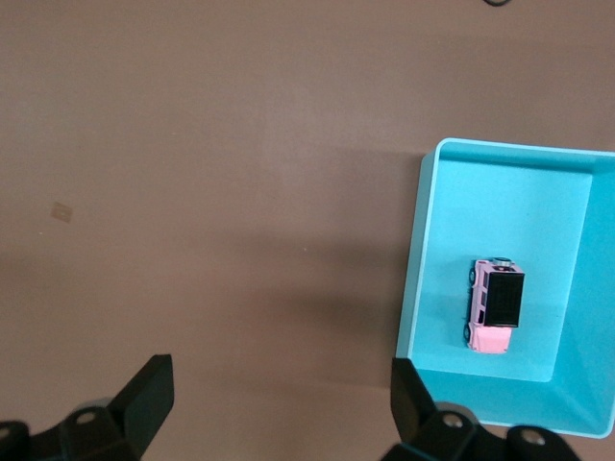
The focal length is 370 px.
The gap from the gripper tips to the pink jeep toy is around 377 millimeters.
